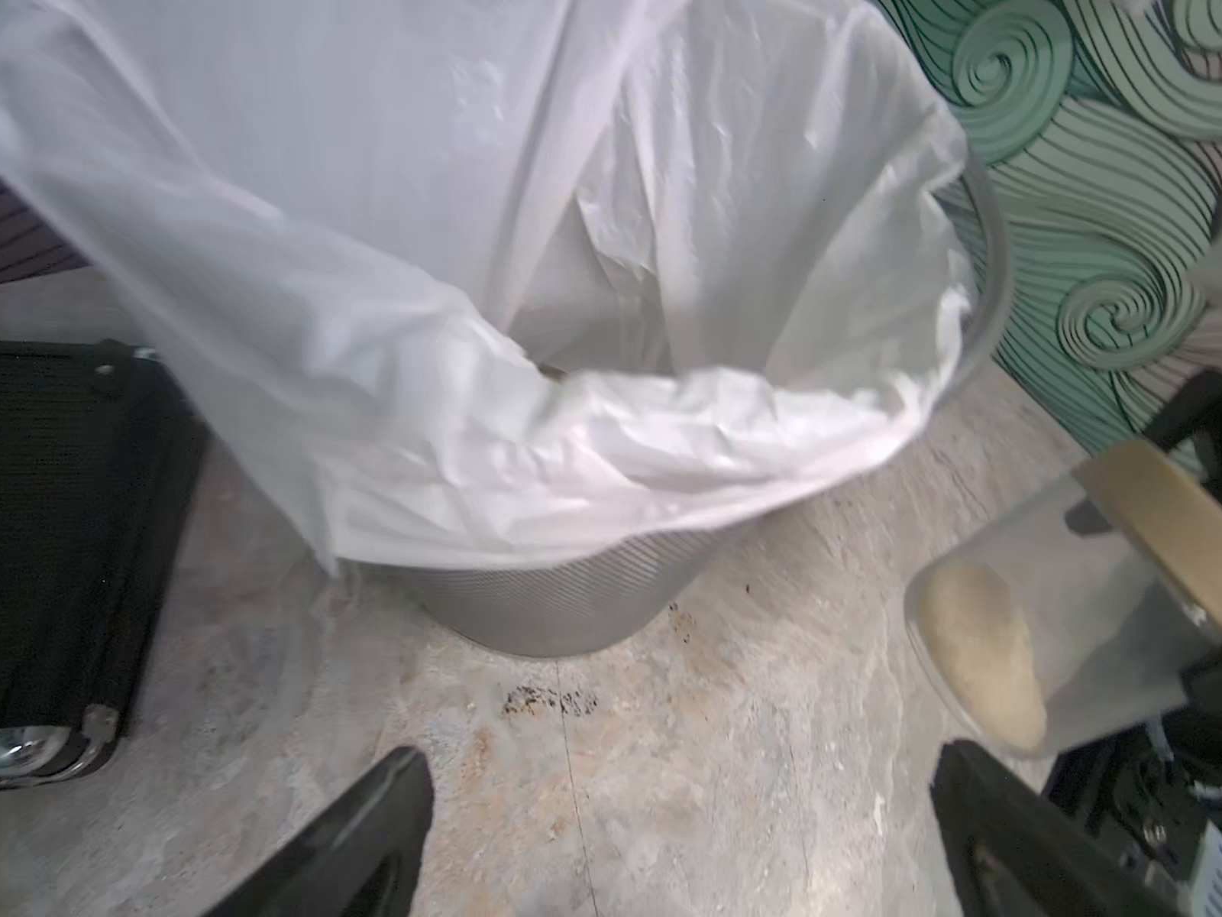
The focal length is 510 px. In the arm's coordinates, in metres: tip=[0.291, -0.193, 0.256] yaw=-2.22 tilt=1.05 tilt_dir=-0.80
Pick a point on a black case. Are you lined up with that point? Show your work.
Black case: at (84, 441)
Going straight down, the gripper lands at: (573, 795)
Offset right in the image ≈ -0.267 m
Offset up in the image ≈ 0.142 m
Image right, in the arm's axes = (cos(yaw), sin(yaw)) = (cos(-2.22), sin(-2.22)) = (-0.605, -0.797)
Image up, in the arm's axes = (-sin(yaw), cos(yaw)) = (0.797, -0.605)
Move = offset right * image right + offset up * image up = -0.267 * (-0.605, -0.797) + 0.142 * (0.797, -0.605) = (0.275, 0.127) m
New position = tip + move = (0.291, -0.193) + (0.275, 0.127) = (0.566, -0.066) m
Distance to move = sqrt(0.275^2 + 0.127^2) = 0.303 m
Lined up (within 0.02 m)? 0.303 >= 0.02, so no
